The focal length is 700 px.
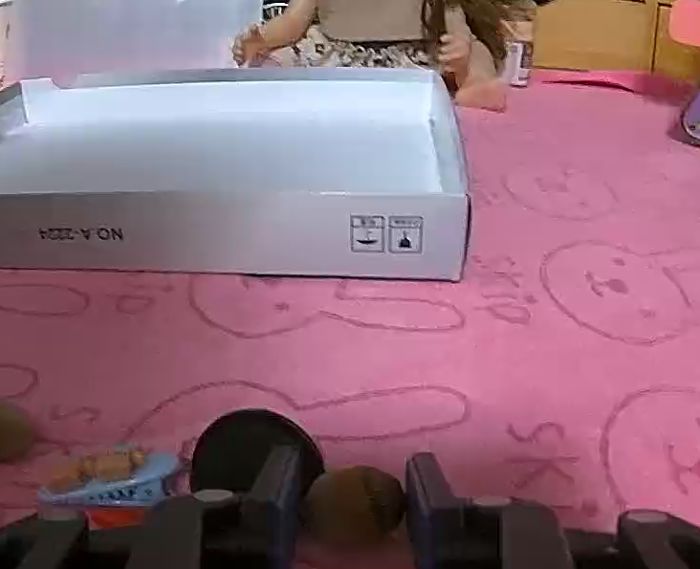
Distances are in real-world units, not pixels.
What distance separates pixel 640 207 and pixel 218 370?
23.5 cm

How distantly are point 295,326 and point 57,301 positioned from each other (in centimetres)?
9.4

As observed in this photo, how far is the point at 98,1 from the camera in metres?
0.538

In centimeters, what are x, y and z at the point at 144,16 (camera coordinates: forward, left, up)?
(54.1, 16.8, 22.0)

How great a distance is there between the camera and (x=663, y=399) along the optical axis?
0.209 meters

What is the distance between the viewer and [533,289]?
27.0 centimetres

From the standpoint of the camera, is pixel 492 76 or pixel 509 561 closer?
pixel 509 561

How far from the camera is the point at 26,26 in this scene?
53.3cm

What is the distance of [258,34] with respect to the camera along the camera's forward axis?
526 mm

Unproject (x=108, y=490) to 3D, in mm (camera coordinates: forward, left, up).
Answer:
(162, 59, -50)

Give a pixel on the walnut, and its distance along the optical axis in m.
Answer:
[357,506], 0.158 m

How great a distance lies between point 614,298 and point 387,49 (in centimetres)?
33.3

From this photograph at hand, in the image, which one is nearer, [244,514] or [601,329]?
[244,514]

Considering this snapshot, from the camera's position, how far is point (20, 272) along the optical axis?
0.278 metres

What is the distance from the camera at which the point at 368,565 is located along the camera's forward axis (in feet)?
0.518

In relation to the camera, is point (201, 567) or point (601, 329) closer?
point (201, 567)

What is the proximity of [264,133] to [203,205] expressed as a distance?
17.4 centimetres

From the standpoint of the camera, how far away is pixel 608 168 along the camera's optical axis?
0.393 m
